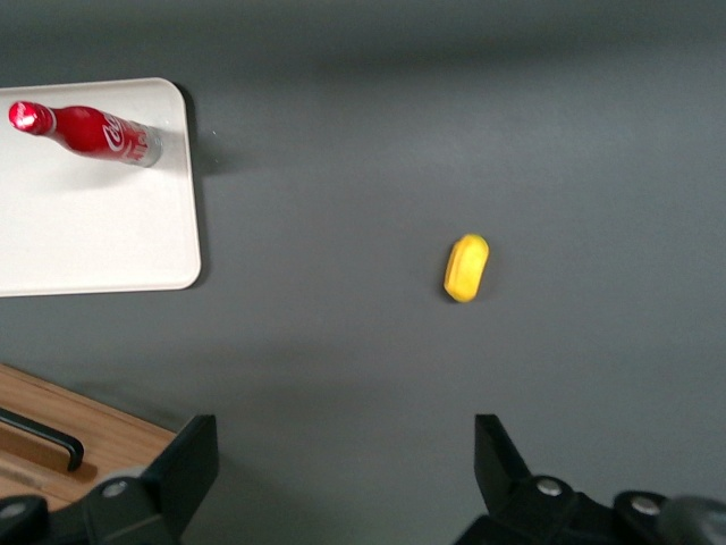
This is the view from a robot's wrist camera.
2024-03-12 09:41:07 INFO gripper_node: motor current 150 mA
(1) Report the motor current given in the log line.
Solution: 150 mA
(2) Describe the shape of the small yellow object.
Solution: It is a short, elongated shape with rounded ends.
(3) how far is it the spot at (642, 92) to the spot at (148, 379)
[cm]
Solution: 74.1
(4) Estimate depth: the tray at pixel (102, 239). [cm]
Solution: 57.0
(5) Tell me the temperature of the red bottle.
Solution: I can't tell the bottle's temperature from a photo.
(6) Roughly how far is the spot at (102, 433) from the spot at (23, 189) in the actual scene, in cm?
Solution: 33.4
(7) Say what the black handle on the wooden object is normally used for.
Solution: Gripping to pull or lift
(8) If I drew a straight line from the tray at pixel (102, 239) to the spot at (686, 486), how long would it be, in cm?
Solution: 85.9
